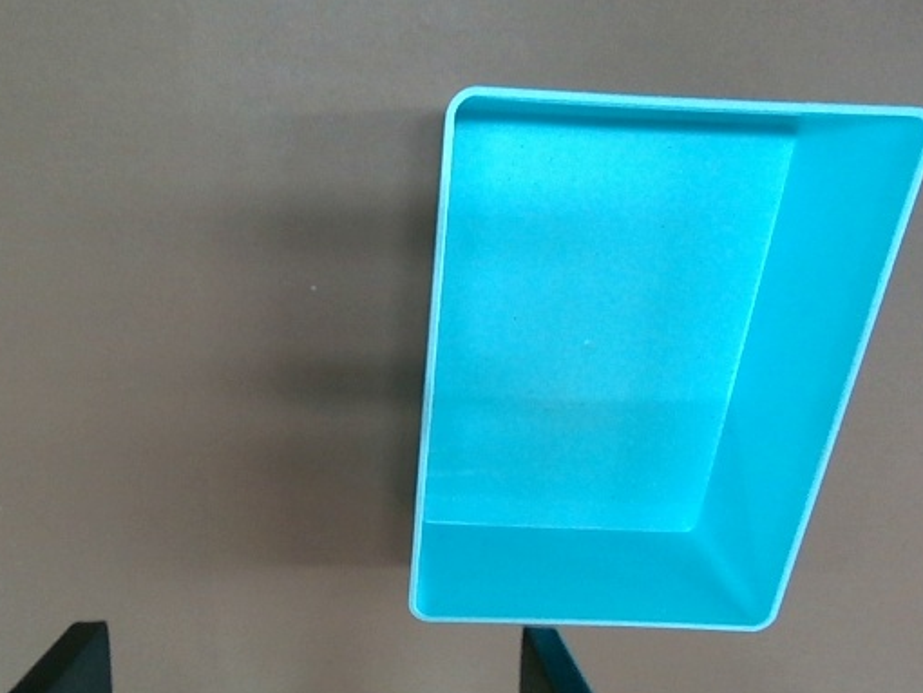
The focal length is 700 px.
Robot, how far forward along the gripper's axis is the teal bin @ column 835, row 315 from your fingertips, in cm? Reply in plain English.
Roughly 24.2 cm.

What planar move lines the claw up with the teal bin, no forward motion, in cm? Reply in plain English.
It needs 28.1 cm right and 7.5 cm up.

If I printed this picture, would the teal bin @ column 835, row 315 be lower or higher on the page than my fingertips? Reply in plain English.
In the picture, the teal bin @ column 835, row 315 appears higher than the fingertips.

